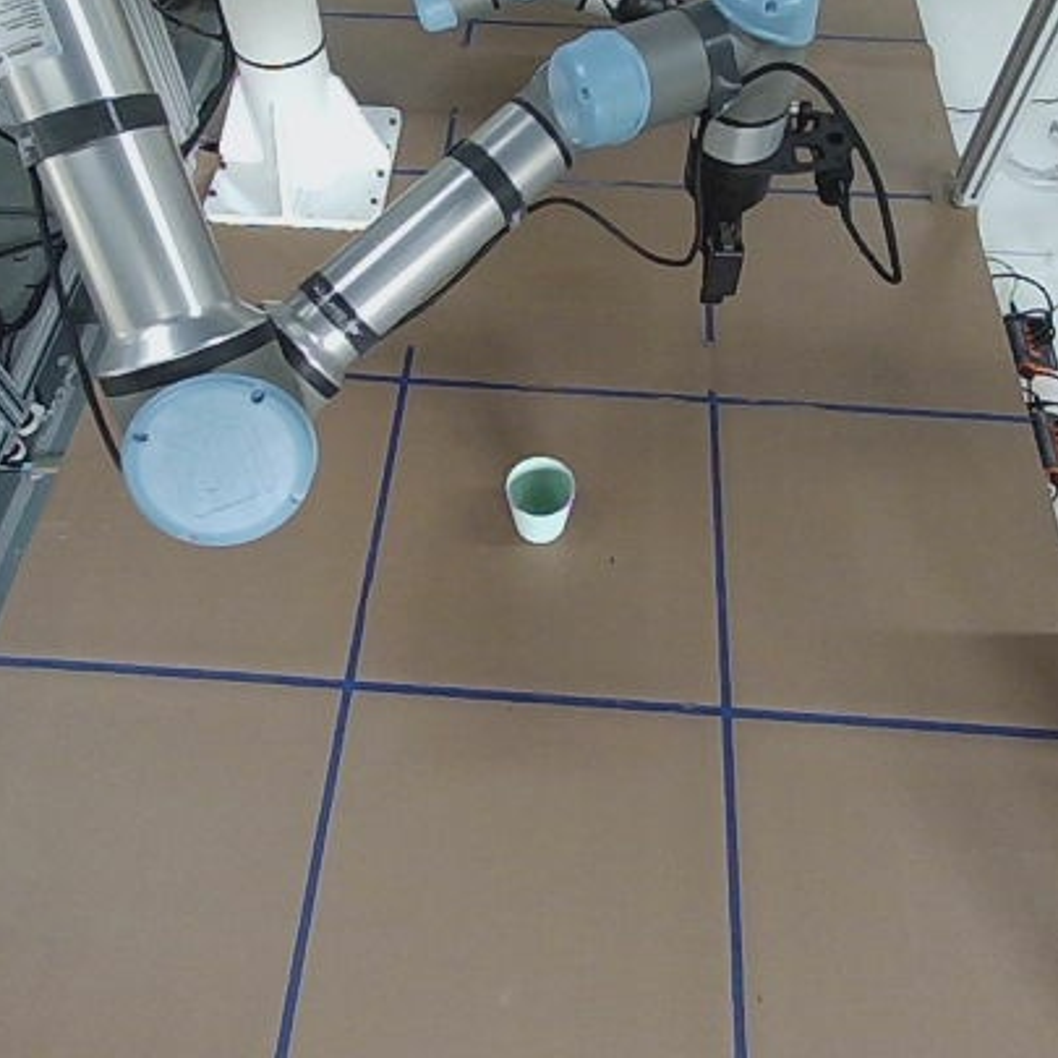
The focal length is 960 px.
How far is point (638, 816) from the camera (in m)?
0.95
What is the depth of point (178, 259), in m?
0.60
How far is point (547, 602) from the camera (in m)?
1.08
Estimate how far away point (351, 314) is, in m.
0.77
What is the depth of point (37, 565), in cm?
110.5
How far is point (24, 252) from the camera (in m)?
2.37
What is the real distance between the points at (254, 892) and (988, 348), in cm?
109.2
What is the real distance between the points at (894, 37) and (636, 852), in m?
1.43
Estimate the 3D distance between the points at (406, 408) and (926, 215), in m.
0.82
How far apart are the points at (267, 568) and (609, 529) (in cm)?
39.6
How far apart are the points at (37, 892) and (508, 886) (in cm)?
44.4
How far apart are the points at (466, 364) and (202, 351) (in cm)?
68.2
